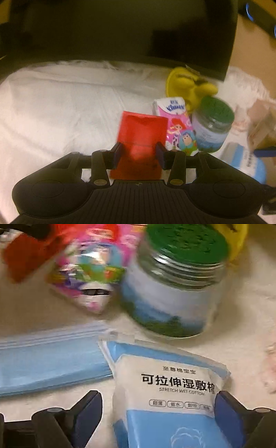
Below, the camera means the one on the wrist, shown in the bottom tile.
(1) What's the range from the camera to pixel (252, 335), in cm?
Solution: approx. 24.8 cm
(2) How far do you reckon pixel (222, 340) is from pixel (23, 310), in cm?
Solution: approx. 17.0 cm
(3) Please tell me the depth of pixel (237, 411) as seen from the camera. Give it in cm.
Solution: approx. 10.3 cm
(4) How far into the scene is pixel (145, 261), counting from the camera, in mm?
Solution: approx. 193 mm
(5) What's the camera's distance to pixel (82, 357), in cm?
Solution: approx. 20.1 cm
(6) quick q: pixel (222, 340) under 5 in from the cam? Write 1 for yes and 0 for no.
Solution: 0
